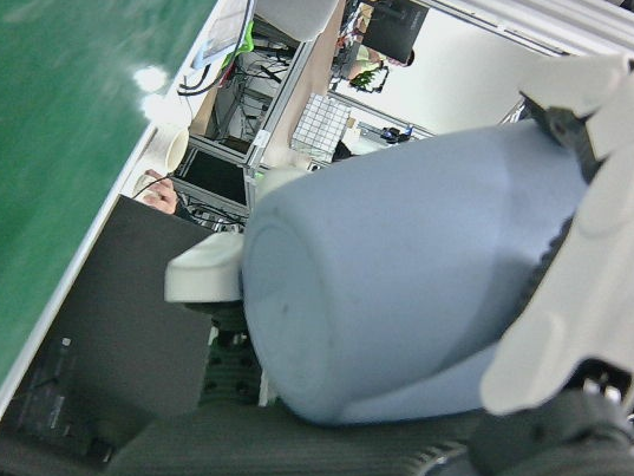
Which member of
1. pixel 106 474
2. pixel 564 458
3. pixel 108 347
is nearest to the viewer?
pixel 564 458

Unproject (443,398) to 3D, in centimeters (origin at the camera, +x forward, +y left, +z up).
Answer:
(9.6, -2.2, -2.8)

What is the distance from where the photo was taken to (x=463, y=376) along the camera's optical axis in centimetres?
9.5

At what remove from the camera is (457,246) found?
0.09 metres

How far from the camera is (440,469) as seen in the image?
3.02 inches

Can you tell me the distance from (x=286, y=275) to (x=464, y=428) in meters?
0.04

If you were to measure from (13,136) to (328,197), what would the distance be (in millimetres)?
163

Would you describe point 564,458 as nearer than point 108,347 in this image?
Yes

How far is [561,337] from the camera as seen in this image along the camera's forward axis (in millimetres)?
70

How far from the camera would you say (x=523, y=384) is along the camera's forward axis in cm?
7.2

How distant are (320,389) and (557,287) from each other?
0.04m

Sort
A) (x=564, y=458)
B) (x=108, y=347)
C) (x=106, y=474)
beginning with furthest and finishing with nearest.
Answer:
(x=108, y=347) > (x=106, y=474) > (x=564, y=458)

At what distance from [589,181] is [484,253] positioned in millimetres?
20

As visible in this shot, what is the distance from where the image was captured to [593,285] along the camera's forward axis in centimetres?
7.0

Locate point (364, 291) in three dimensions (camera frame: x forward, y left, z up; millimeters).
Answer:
(90, -8, -9)

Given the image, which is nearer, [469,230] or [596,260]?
[596,260]

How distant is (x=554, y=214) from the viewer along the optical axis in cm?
9.7

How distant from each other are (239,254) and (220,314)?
0.061 ft

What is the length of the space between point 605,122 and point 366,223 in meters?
0.04

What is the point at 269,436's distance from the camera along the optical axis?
3.41 inches

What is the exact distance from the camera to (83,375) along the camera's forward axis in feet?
1.94

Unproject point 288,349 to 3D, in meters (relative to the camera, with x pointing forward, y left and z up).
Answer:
(0.105, 0.005, -0.021)

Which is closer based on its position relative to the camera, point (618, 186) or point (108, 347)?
point (618, 186)
